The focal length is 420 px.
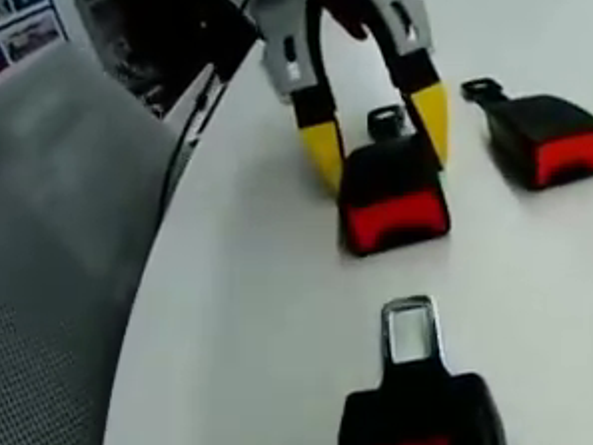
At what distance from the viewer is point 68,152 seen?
296 mm

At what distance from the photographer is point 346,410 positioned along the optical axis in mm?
124

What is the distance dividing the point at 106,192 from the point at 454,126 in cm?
27.0

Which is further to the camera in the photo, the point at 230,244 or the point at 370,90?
the point at 370,90

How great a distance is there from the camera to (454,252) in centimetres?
18.2

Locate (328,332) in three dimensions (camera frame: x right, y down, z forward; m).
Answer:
(0.013, 0.047, 0.177)

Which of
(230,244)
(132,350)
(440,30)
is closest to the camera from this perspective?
(132,350)

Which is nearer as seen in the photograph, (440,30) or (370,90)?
(370,90)

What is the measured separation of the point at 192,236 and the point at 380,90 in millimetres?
208

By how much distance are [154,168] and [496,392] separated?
343mm

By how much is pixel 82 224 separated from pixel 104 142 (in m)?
0.088

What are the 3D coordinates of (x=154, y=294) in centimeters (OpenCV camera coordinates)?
(-9.3, 4.3, 25.8)

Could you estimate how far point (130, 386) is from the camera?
0.205m

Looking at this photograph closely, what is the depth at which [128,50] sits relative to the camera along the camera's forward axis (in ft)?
3.882

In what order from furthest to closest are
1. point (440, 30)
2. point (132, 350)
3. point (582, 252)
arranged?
1. point (440, 30)
2. point (132, 350)
3. point (582, 252)

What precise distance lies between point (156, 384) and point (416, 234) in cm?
15.1

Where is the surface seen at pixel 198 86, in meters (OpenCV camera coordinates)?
(-0.227, -0.296, 0.876)

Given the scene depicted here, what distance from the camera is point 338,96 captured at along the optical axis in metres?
0.388

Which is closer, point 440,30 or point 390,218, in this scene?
point 390,218

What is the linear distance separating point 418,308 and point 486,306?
2.8 cm

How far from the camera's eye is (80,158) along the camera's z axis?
307 mm

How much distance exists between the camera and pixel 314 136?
0.233 m

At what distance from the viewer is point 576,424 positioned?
0.331 ft
